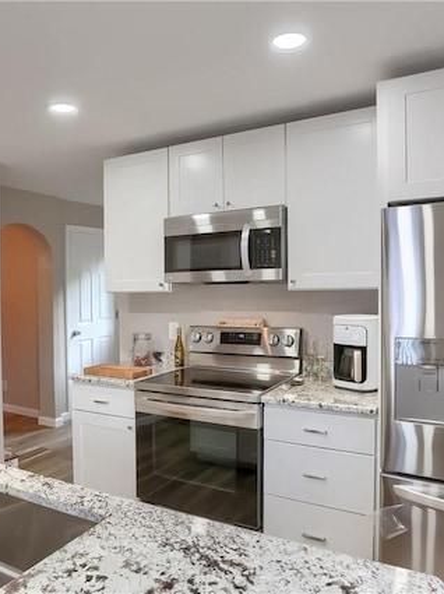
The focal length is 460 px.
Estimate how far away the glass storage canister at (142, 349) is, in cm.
336.5
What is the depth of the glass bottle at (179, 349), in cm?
318.9
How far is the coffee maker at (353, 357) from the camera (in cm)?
225.2
